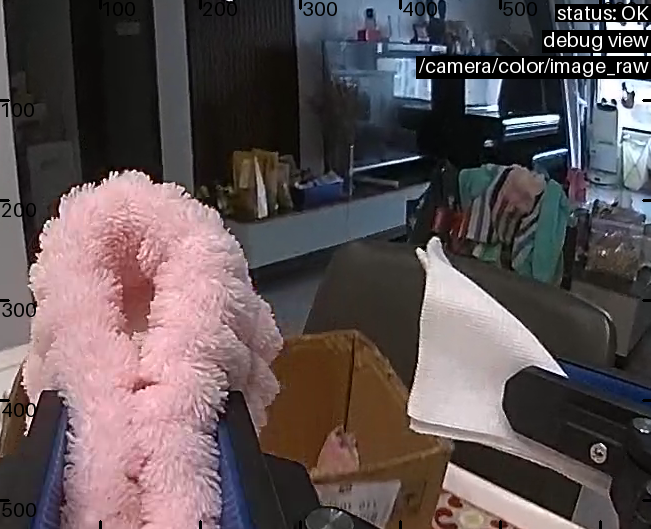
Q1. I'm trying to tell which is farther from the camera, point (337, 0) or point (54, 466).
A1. point (337, 0)

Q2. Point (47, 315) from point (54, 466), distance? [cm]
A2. 3.1cm

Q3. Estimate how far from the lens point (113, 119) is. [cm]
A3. 323.0cm

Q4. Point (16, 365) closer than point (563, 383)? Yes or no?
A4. no

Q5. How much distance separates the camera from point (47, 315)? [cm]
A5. 10.3cm

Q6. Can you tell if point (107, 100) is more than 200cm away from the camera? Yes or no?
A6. yes

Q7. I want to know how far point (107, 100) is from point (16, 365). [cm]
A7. 291.0cm

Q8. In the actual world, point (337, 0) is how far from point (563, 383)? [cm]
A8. 334.4cm

